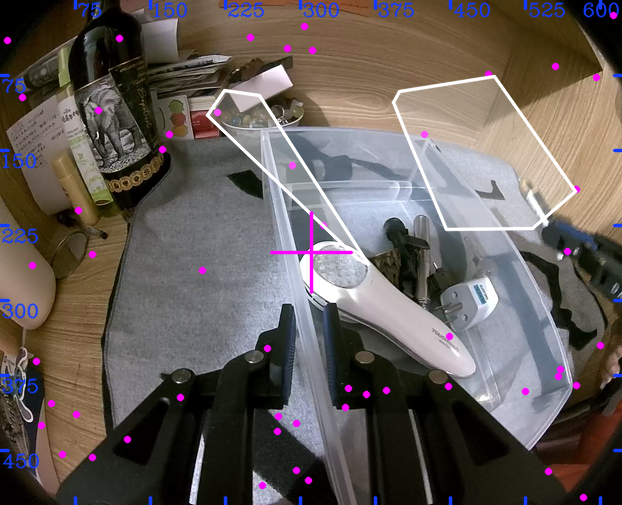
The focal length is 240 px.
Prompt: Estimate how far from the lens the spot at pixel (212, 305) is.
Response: Looks like 16.2 cm.

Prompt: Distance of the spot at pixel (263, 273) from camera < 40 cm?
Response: Yep

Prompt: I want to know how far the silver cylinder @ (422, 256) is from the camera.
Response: It's roughly 17.6 cm from the lens.

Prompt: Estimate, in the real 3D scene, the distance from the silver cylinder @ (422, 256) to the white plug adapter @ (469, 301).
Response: Close to 5.3 cm.

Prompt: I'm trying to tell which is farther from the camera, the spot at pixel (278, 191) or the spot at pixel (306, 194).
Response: The more distant is the spot at pixel (306, 194).

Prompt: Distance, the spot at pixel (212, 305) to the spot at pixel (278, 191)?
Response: I get 9.7 cm.

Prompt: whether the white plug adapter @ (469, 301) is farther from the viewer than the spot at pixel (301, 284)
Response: Yep

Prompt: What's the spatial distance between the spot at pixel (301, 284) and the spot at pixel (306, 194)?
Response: About 14.0 cm.

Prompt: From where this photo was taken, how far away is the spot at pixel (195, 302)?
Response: Depth: 16.1 cm.

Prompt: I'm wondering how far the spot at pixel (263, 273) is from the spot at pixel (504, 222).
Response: About 33.9 cm apart.

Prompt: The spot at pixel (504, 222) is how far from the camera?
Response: Depth: 26.5 cm.

